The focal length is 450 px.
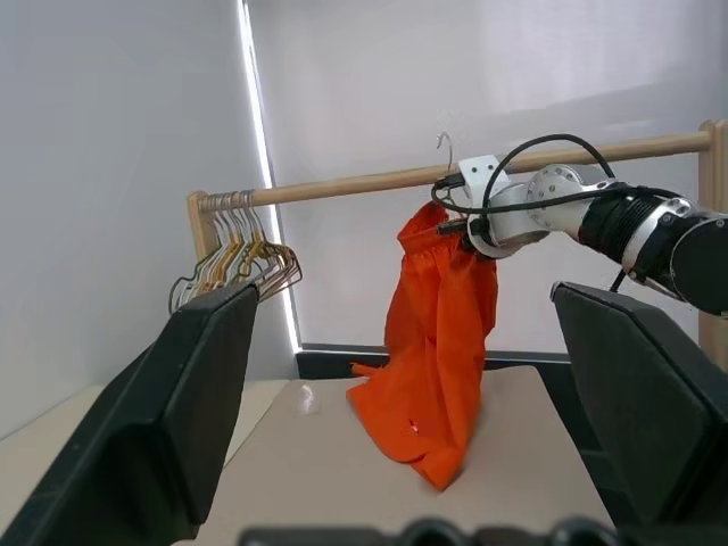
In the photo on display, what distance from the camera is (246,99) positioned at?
138.5cm

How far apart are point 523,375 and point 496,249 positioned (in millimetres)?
243

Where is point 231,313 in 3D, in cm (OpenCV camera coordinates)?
(-2.5, 0.7, 8.5)

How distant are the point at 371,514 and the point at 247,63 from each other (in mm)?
1366

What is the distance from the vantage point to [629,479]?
7.7 centimetres

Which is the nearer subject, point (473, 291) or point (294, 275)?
point (473, 291)

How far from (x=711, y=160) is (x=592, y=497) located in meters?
0.432

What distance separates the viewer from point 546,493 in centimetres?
39.5

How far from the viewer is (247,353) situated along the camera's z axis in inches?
3.79

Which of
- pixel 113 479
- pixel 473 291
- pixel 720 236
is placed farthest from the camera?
pixel 473 291

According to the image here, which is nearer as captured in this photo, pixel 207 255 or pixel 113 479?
pixel 113 479

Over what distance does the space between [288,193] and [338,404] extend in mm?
353

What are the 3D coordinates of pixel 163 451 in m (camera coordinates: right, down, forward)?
(-0.029, 0.026, 0.065)

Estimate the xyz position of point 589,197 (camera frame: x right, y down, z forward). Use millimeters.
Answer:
(181, -62, 357)

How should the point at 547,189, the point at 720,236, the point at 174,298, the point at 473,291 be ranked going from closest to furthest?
the point at 720,236 → the point at 547,189 → the point at 473,291 → the point at 174,298

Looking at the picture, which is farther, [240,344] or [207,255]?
[207,255]

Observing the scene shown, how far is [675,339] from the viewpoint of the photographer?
0.073 metres

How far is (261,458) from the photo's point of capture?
52.5 cm

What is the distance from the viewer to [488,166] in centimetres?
45.6

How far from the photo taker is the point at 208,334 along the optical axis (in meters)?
0.074

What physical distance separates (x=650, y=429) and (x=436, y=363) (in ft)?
1.592

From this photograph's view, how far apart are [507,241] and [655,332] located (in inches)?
14.98

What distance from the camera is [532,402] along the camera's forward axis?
21.60 inches
